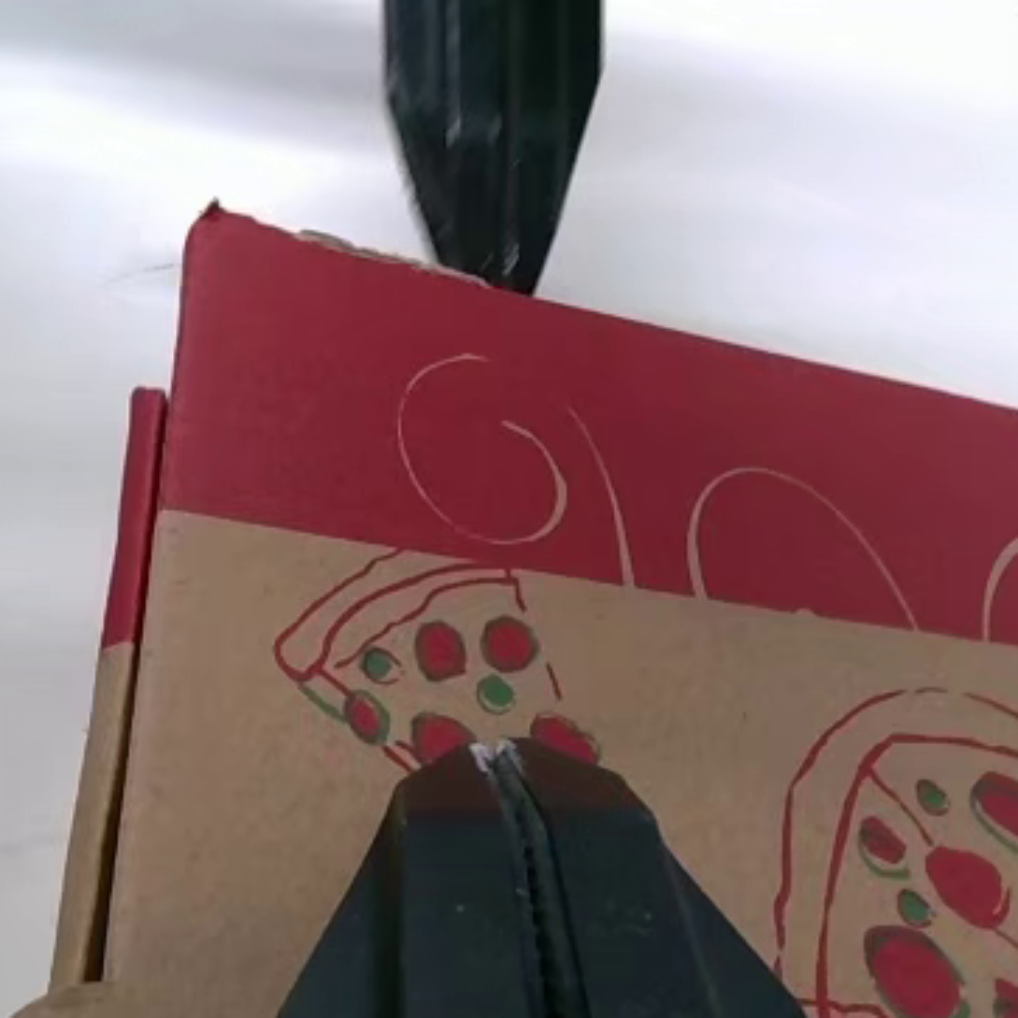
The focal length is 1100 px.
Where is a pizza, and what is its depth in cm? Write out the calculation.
Location: (419, 652)
Endpoints: (279, 664), (542, 652)
Apparent size = sqrt((542 - 279)**2 + (664 - 652)**2) = 263 px
Physical size ~ 2.9 cm
Distance = focal length * physical size / apparent size = 1100 * 2.9 / 263 = 12.1 cm
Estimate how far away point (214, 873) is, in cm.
9.6
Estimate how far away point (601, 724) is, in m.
0.116
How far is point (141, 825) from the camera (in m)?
0.096
